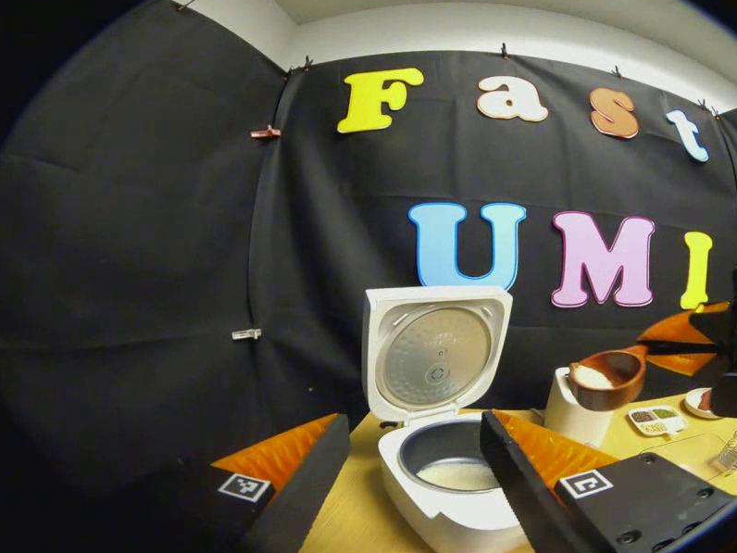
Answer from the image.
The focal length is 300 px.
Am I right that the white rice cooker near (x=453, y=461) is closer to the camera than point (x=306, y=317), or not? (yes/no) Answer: Yes
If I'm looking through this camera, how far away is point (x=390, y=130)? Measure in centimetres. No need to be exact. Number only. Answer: 83
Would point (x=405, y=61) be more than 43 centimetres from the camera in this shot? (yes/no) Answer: Yes
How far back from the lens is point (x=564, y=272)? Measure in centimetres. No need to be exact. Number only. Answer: 69
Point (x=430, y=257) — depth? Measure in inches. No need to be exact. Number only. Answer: 32
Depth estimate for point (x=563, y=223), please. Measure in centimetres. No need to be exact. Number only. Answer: 69
